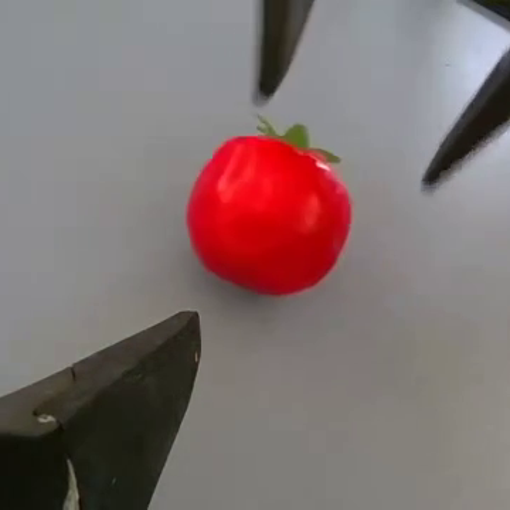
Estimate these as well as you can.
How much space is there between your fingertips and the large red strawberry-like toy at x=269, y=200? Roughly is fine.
Approx. 7 centimeters.
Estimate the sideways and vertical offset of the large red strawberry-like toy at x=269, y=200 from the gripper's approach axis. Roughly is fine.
2 centimeters to the left, then 2 centimeters up.
